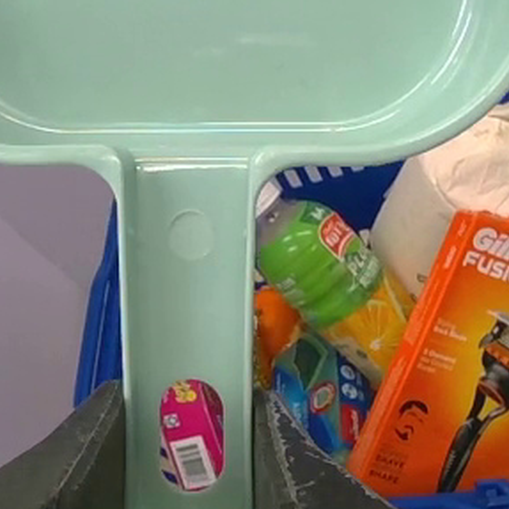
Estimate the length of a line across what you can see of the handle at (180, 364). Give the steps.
Physical size ~ 2.5 cm
Endpoints: (125, 364), (249, 364)
Size in the image = 249 - 125 = 124 px
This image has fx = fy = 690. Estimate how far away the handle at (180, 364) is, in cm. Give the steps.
Distance from the camera = focal length * physical size / size in the image = 690 * 2.5 / 124 = 13.9 cm
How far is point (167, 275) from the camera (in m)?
0.14
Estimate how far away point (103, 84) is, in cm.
15.7
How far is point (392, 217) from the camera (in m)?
0.47
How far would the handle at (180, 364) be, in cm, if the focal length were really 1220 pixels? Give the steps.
Distance from the camera = focal length * physical size / size in the image = 1220 * 2.5 / 124 = 24.6 cm
